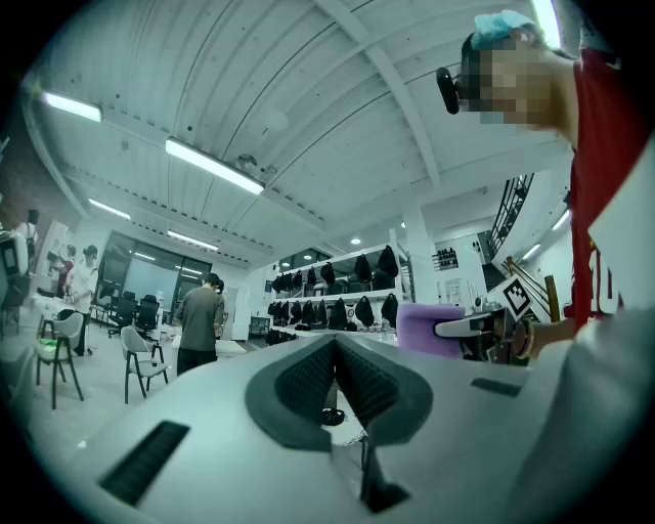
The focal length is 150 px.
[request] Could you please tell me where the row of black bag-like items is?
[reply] They are on the white shelves at the back of the room.
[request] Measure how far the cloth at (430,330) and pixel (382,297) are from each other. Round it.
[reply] ~1.2 m
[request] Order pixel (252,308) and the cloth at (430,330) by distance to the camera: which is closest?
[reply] The nearer one is the cloth at (430,330).
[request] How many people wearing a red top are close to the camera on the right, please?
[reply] There is one person in a red top close to the camera on the right.
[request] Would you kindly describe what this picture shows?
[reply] A wide-angle view from a gripper shows a bright workshop or office with a white corrugated ceiling, several people, chairs and white shelves holding dark items.
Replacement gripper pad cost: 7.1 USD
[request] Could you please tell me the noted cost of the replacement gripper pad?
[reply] 7.1 USD
